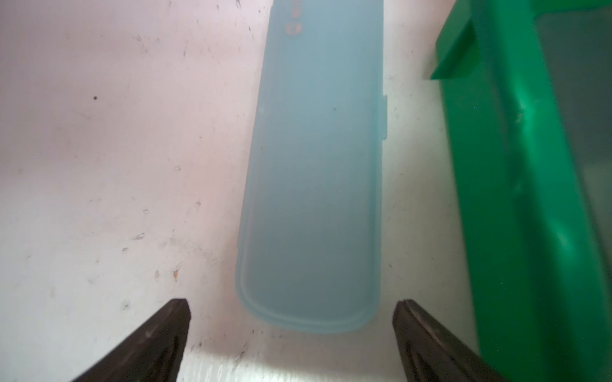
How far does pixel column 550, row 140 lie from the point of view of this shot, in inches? 2.7 in or so.
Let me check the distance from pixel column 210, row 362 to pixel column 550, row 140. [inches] They're about 6.9 in apart.
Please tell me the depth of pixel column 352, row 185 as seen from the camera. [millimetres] The depth is 132 mm.
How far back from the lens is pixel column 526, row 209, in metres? I'd estimate 0.070 m.
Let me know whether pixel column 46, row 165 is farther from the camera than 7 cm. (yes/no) yes
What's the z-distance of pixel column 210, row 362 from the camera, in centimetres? Depth: 11.9 cm.
